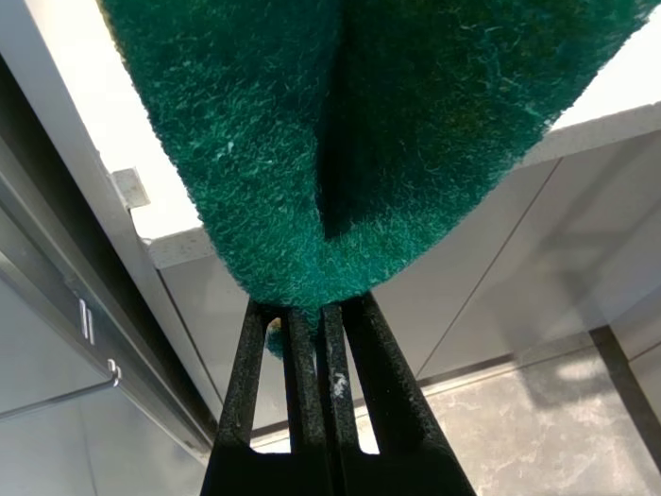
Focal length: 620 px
**Tell me which of pixel <493, 479> and pixel <48, 332> sits nearer to the lens.**
pixel <48, 332>

**Tell me which of pixel <612, 87> and pixel <617, 162> sits nearer to the lens.**
pixel <612, 87>

**Tell me which of pixel <620, 180> and pixel <125, 199> sits nearer to the lens.**
pixel <125, 199>

**the camera and pixel <82, 355> more than 59cm apart?**
No

**What is the direct line distance between pixel <612, 87> and pixel <82, 355>? [centimetres] A rough figure will do. Digits only.**
38

**what's the real distance pixel <125, 199> to pixel <617, 162>
[centimetres] A rough figure will do. Digits only.**
43

